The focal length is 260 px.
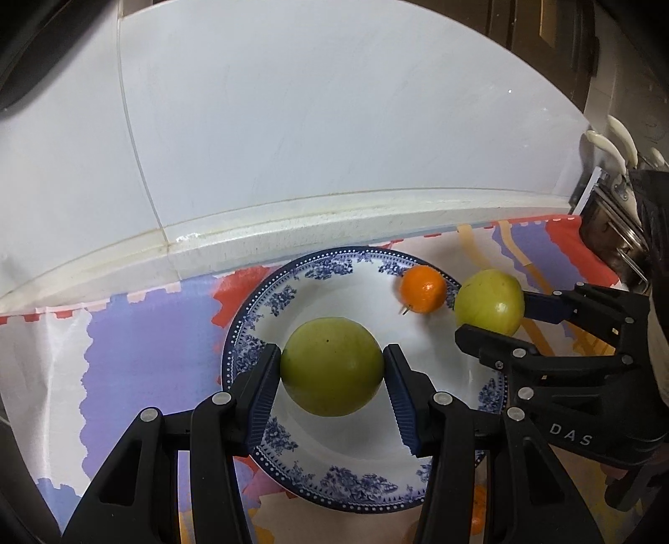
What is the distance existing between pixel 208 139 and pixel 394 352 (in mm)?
181

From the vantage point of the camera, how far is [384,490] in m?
0.115

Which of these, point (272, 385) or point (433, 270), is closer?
point (272, 385)

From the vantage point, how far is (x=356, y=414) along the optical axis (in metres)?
0.157

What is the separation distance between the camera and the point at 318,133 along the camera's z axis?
0.174 m

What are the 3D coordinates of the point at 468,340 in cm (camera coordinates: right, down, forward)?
(7.9, 3.3, 13.1)

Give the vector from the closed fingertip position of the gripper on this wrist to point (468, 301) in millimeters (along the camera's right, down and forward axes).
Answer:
(83, -24, 9)

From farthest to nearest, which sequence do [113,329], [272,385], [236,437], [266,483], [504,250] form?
1. [504,250]
2. [113,329]
3. [266,483]
4. [272,385]
5. [236,437]

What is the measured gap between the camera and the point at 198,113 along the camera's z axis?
130mm

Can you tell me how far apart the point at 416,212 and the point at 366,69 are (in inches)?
6.00

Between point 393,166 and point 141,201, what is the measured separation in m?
0.223

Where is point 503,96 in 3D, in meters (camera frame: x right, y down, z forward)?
(0.185, -0.202, 0.172)

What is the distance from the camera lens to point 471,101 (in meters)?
0.175

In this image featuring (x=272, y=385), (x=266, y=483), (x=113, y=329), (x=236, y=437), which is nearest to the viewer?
(x=236, y=437)

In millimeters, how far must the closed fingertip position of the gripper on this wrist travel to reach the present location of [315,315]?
77

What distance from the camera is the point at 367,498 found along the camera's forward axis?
111 mm

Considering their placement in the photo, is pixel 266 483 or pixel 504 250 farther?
pixel 504 250

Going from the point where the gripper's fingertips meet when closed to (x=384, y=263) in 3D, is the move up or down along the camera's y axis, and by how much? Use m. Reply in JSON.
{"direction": "up", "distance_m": 0.054}

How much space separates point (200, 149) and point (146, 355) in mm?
169

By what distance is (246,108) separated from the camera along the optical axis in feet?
0.462

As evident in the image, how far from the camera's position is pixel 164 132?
0.423 feet

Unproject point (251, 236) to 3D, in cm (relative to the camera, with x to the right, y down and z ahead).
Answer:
(-6.9, -4.1, 21.0)

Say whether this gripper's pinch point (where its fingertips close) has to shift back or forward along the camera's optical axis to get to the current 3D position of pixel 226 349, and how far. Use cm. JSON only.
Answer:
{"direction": "forward", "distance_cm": 3.8}

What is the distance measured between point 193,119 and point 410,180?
0.670 feet

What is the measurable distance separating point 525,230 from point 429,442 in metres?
0.398

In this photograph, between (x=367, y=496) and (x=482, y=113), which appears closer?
(x=367, y=496)

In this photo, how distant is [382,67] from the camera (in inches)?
5.52
